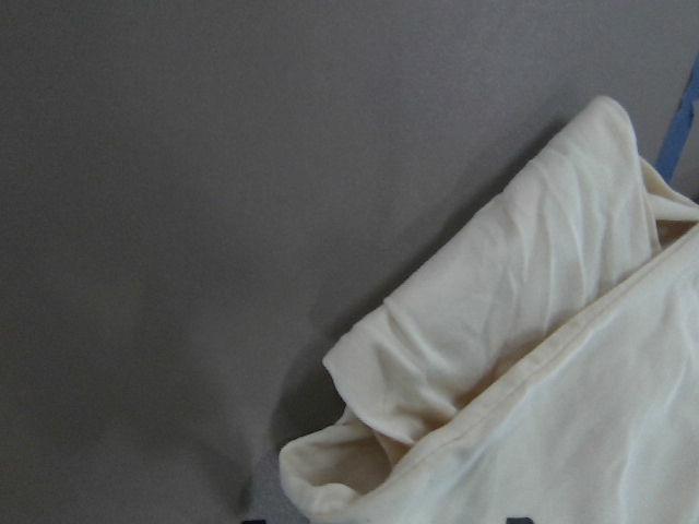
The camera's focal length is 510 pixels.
Query: Of the spot at (649, 123) and the spot at (49, 302), which one is farther from the camera?
Result: The spot at (649, 123)
Query: Camera distance of the spot at (683, 418) (mm)? Roughly is fine.
Result: 183 millimetres
Query: How far does the camera sit from the spot at (648, 333) (mm)? Roughly is fine.
Result: 170 millimetres
Query: Length of the straight line joining the spot at (305, 38) and the spot at (418, 253) (mm)? Roughly is fine.
Result: 76 millimetres
Query: I'd like the distance from the camera to the spot at (301, 383). [mm] Roughly is fine.
Result: 160 millimetres
Query: What's the camera depth reading for the spot at (418, 253) (mm)? Roughly is fine.
Result: 168 millimetres
Query: The spot at (305, 38) is less than 250 millimetres from camera, true? (yes/no)
Result: Yes
